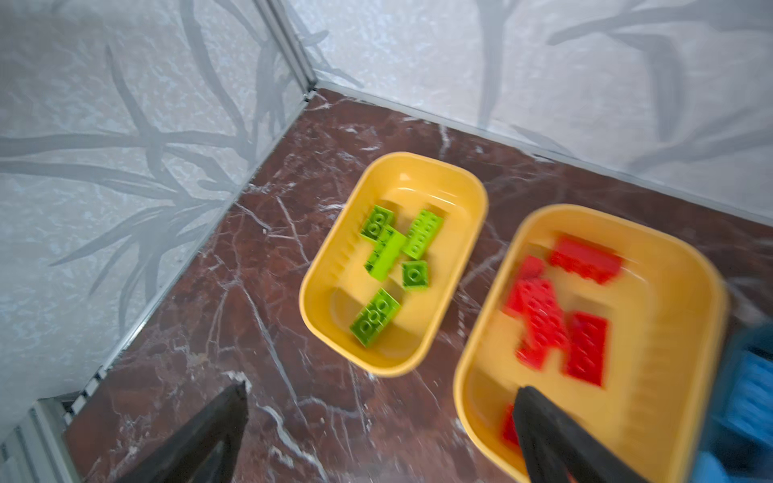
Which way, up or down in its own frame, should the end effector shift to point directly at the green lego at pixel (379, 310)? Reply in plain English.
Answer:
To aim directly at the green lego at pixel (379, 310), the end effector must shift, in its own frame, down.
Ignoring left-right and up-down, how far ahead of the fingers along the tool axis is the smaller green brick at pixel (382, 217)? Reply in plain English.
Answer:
The approach-axis offset between the TCP and the smaller green brick at pixel (382, 217) is 298 mm.
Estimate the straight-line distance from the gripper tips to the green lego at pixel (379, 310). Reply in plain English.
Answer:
Measured from the fingertips, the green lego at pixel (379, 310) is 255 mm away.
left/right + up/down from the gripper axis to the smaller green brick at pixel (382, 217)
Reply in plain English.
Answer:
The alignment correction needed for the smaller green brick at pixel (382, 217) in the tool frame is 13 mm right and 55 mm down.
